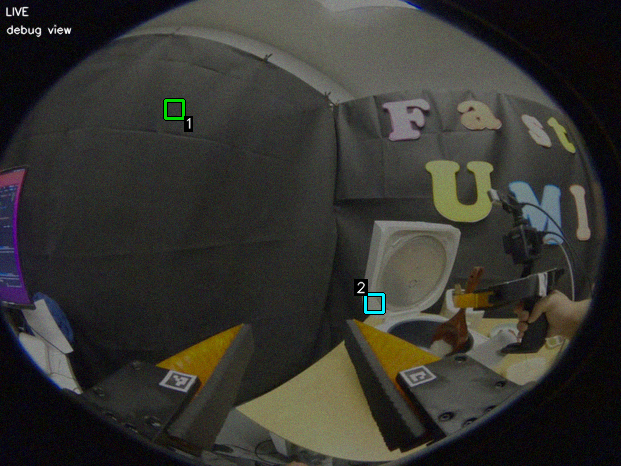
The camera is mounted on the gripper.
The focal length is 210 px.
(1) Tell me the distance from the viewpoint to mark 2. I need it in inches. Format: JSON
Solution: {"answer_in": 17.9}
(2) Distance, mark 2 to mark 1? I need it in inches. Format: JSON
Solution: {"answer_in": 37.1}
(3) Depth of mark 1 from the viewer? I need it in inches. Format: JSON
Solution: {"answer_in": 19.2}
